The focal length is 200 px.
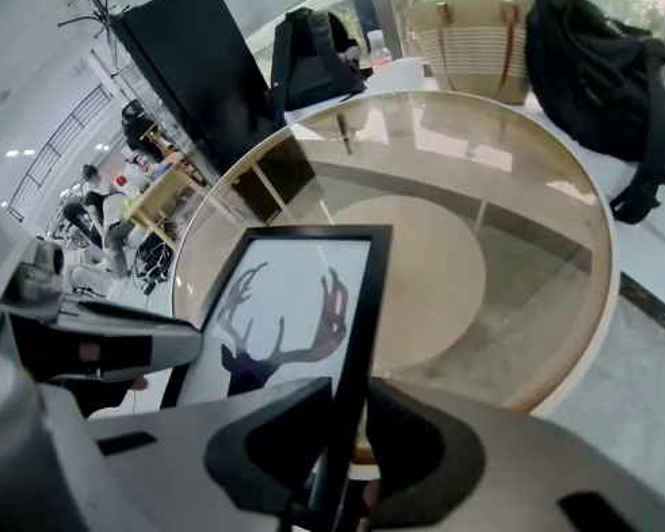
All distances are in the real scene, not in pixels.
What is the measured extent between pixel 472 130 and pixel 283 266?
0.416 metres

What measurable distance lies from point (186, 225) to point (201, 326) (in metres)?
1.717

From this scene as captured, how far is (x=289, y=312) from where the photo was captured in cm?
13.6

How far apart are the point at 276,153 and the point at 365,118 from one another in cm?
21.7

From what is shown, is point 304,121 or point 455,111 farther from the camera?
point 304,121

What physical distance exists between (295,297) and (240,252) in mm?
71

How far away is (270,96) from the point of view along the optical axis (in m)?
0.648

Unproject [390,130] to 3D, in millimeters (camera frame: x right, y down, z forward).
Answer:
(126, -309, 406)

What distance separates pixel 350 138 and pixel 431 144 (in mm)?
189

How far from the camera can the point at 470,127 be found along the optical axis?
0.966ft

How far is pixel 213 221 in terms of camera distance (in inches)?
14.65

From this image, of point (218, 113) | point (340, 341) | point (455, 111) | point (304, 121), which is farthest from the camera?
point (218, 113)

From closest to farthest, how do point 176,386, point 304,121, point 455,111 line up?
point 176,386
point 455,111
point 304,121

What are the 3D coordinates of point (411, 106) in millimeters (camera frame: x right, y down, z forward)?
(158, -339, 350)

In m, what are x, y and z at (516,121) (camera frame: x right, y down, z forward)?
(0.288, -0.238, 0.213)

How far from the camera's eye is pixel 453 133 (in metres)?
0.326

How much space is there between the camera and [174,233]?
57.23 inches

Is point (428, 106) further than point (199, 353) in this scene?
Yes

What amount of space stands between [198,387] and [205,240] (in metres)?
0.287

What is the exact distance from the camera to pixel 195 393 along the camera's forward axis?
0.135m

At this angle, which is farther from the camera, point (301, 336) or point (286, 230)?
point (286, 230)

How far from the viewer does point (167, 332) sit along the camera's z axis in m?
0.136

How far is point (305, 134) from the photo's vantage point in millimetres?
437
